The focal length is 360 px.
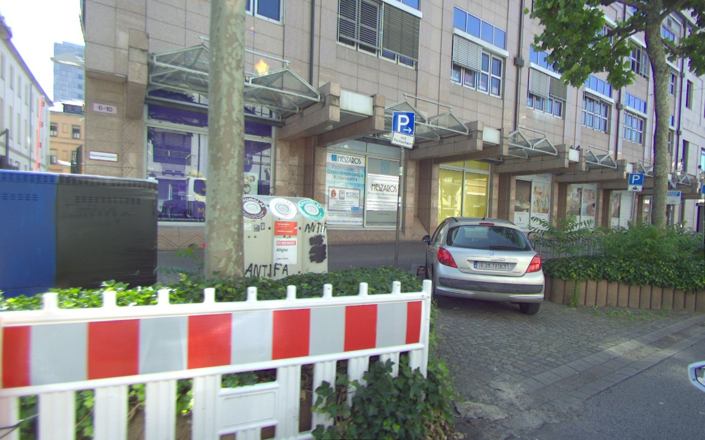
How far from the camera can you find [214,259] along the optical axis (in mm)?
2641

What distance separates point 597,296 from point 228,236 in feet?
22.2

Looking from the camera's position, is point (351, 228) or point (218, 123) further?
point (351, 228)

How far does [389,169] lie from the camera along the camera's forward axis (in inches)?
581

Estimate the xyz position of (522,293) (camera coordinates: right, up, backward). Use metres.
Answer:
(2.48, -1.01, -5.37)

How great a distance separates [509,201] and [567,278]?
1228 cm

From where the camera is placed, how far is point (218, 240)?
8.70ft

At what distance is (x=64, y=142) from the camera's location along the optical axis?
6012 cm

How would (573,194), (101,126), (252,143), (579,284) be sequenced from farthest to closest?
1. (573,194)
2. (252,143)
3. (101,126)
4. (579,284)

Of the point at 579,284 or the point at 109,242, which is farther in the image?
the point at 579,284

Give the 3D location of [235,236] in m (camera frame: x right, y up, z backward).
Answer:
(-0.92, -0.10, -2.78)

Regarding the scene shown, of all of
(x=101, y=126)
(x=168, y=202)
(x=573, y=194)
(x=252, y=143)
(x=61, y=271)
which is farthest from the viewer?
(x=573, y=194)

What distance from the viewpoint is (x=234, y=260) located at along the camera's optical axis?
9.02 ft

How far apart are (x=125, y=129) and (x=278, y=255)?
6.44 m

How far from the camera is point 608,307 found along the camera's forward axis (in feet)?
20.5

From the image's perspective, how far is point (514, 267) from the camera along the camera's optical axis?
5.43 m

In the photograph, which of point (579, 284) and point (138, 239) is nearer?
point (138, 239)

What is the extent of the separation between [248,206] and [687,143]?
41688mm

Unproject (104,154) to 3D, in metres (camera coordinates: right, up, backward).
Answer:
(-6.28, 1.63, -9.06)

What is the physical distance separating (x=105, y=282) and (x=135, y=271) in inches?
13.0

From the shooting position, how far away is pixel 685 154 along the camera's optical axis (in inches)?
1269

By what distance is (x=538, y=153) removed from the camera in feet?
50.3

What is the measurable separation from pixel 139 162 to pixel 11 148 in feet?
121
